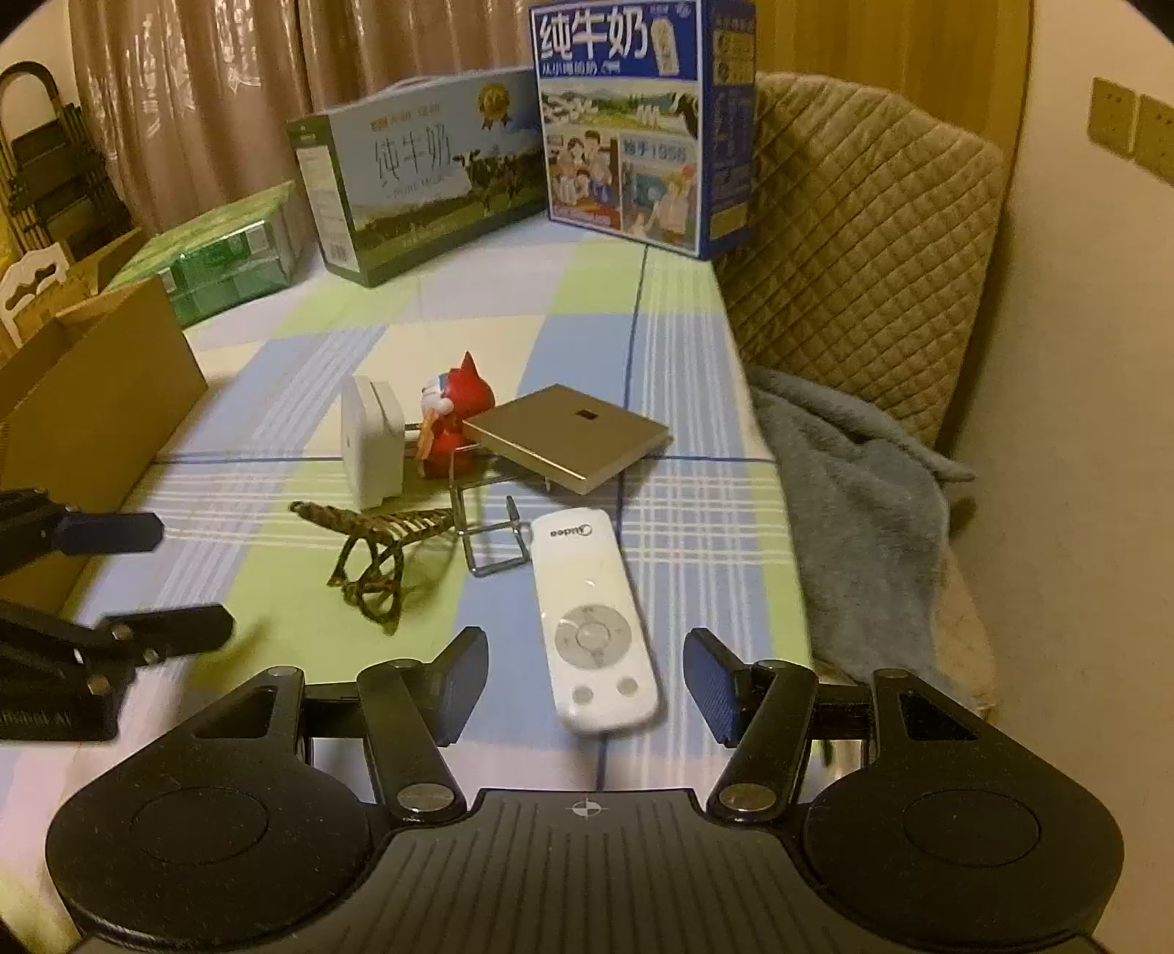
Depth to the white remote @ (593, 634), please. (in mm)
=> Somewhere near 230 millimeters.
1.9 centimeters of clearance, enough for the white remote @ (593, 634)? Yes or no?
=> no
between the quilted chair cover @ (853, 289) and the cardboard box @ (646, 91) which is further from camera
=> The quilted chair cover lies farther out.
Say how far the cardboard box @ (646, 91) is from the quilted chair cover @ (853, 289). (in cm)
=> Around 36 centimeters.
